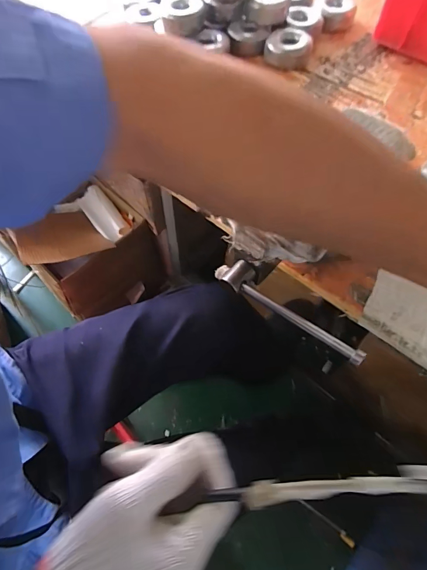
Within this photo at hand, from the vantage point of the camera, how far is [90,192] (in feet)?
3.56

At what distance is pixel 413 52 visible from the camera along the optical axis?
2.013ft

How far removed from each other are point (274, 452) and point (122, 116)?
3.280 feet

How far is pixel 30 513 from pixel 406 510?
2.690 ft

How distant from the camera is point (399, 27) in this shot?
0.61 m

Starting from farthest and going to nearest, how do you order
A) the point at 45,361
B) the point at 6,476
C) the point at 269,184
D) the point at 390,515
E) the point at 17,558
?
the point at 390,515
the point at 45,361
the point at 17,558
the point at 6,476
the point at 269,184

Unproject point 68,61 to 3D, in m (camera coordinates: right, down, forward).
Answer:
(-0.062, -0.094, 0.148)

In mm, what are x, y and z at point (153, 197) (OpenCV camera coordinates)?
(-163, -228, 933)

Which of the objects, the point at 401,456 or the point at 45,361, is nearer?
the point at 45,361

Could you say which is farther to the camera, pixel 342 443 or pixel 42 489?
pixel 342 443

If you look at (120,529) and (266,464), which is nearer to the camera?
(120,529)

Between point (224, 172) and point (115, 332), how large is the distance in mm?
358

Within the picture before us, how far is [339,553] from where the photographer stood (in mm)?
885

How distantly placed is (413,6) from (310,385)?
879 mm

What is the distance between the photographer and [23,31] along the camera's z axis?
0.14m

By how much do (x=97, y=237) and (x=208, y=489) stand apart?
34.71 inches

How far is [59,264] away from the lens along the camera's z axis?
2.959 feet

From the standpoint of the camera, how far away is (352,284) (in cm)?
40.9

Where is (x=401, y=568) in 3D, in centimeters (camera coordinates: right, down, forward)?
(36.2, 55.4, 70.6)

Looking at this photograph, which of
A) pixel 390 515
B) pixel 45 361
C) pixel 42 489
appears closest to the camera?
pixel 42 489

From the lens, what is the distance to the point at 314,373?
1104mm

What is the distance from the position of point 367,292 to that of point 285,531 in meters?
0.80

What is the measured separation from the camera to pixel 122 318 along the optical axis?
0.51 m
